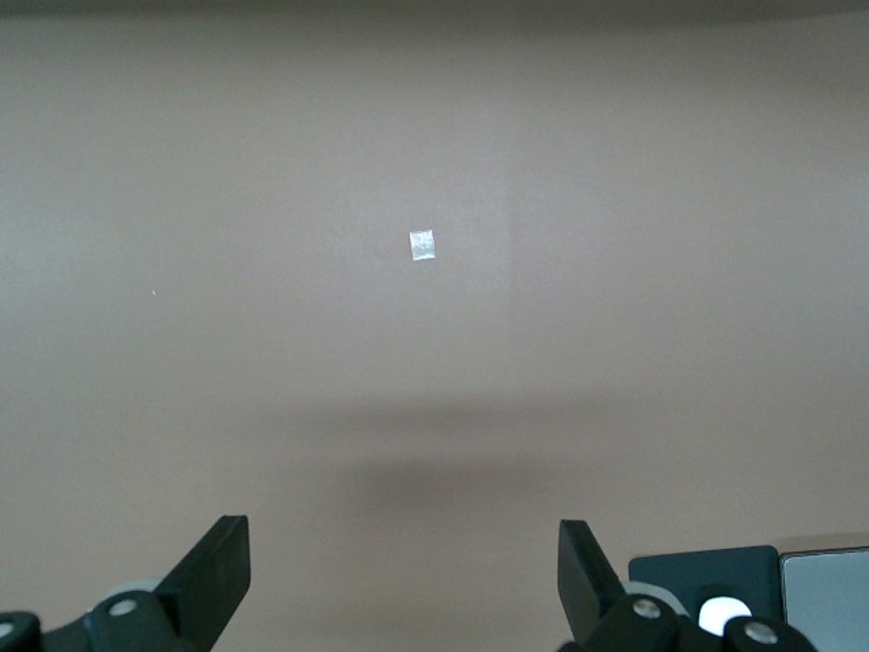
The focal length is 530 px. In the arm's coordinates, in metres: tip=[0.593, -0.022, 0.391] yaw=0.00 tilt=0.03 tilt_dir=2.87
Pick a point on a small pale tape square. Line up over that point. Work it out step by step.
Small pale tape square: pixel (424, 243)
Where the gripper would land: (441, 360)
Gap right in the image ≈ -0.016 m
Gap up in the image ≈ 0.124 m
Image right, in the arm's axes = (cos(yaw), sin(yaw)) = (cos(0.00), sin(0.00)) = (1.000, 0.000)
Image up, in the arm's axes = (-sin(yaw), cos(yaw)) = (0.000, 1.000)
Move = gap right * image right + gap up * image up = -0.016 * (1.000, 0.000) + 0.124 * (0.000, 1.000) = (-0.016, 0.124) m
New position = tip + move = (0.593, -0.022) + (-0.016, 0.124) = (0.577, 0.102) m
Length of the move = sqrt((-0.016)^2 + 0.124^2) = 0.125 m
Already lined up (within 0.02 m)? 0.125 >= 0.02, so no
